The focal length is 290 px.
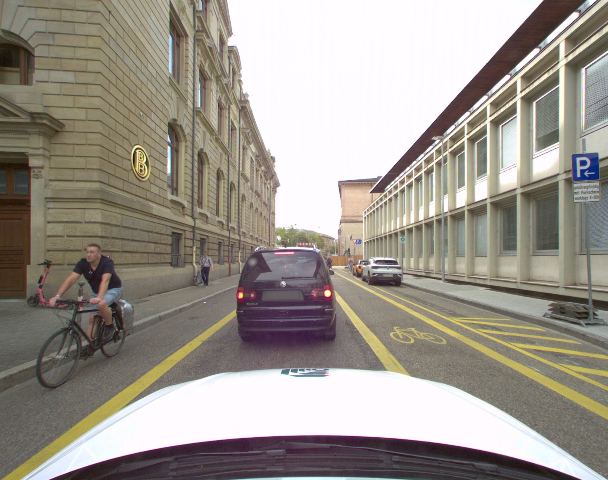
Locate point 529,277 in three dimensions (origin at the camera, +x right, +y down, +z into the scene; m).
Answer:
(8.77, 1.45, 11.49)

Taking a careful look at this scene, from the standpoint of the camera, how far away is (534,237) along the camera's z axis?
1135cm

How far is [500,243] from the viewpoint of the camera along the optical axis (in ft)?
44.1

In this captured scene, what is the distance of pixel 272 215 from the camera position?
5026 cm

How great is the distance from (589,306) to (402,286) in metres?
8.65

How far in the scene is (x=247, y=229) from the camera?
30381mm

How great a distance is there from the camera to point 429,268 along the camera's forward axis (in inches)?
834

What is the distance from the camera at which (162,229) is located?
11.9 meters

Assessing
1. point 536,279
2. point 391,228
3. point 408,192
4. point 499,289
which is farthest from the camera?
point 391,228

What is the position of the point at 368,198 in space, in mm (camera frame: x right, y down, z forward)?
(13893, -8740, 64835)

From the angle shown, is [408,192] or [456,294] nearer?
[456,294]

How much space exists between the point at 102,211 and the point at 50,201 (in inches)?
52.4

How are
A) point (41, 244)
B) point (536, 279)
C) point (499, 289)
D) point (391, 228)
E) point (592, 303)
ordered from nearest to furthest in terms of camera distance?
point (41, 244), point (592, 303), point (536, 279), point (499, 289), point (391, 228)

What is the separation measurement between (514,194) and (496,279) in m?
3.67

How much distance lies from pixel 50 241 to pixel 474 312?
40.1 feet

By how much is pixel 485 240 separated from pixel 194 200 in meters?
14.9

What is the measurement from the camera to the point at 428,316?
303 inches

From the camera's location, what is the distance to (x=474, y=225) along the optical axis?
1554cm

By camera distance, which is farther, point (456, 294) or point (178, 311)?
point (456, 294)

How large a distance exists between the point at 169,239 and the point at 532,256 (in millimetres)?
14620

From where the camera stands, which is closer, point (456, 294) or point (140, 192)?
point (140, 192)

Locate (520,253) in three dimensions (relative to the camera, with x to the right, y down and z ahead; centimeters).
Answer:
(848, 56, 1165)

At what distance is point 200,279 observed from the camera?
14.5 m
